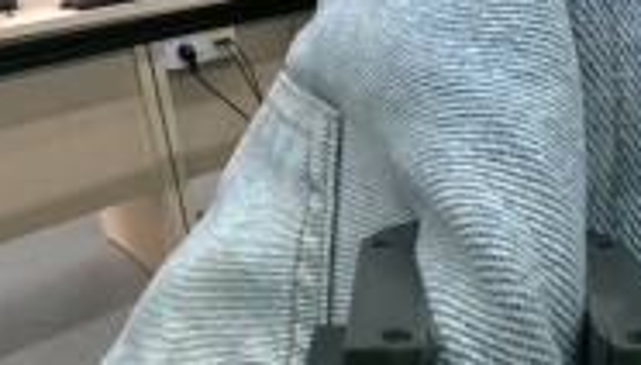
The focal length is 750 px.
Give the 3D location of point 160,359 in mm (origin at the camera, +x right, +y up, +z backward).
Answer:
(-22, -25, -109)

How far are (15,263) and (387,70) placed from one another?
8.159ft

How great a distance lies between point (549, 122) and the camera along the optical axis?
8.9cm

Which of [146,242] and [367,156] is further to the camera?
[146,242]

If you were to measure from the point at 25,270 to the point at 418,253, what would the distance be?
7.951 feet

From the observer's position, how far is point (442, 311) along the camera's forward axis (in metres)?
0.082

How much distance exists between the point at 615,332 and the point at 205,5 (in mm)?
1250

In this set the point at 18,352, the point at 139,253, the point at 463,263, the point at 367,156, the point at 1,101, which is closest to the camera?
the point at 463,263

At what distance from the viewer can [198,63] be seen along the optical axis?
181.3 cm

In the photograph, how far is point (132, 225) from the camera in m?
2.192

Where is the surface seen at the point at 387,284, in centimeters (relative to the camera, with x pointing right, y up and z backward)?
(0.8, -1.2, -8.7)

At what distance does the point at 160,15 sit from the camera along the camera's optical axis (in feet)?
3.960

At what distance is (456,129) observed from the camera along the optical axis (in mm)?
90

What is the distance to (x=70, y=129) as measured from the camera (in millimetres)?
1701

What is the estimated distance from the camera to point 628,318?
3.06 inches

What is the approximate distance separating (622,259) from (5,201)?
67.53 inches

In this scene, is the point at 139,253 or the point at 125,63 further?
the point at 139,253

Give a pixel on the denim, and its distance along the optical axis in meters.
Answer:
(522, 132), 0.088 meters
